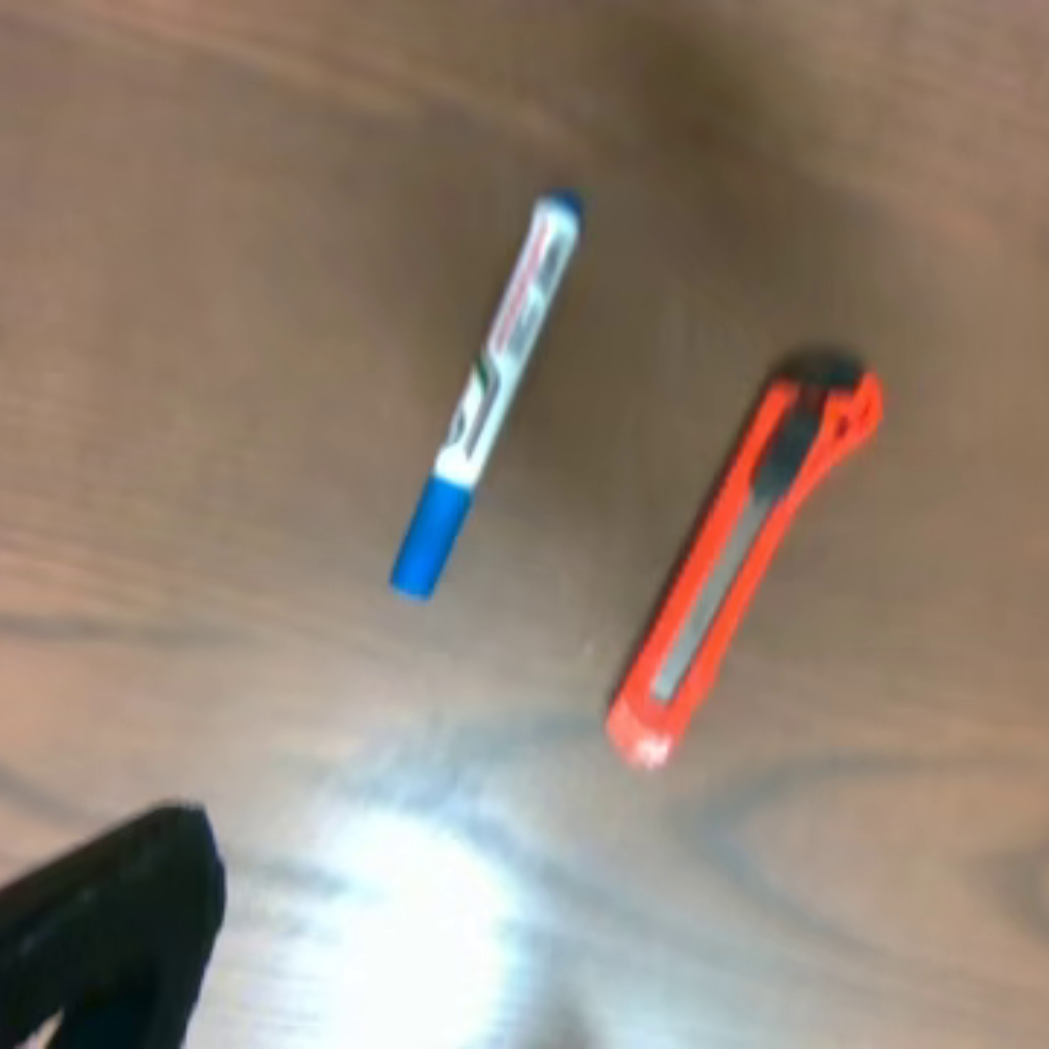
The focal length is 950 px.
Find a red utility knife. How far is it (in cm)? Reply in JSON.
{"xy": [814, 421], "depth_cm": 31.3}
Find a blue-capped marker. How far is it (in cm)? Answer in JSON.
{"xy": [499, 368], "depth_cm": 30.2}
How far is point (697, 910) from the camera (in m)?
0.315
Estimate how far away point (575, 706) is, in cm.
31.4
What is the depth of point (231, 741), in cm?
30.2
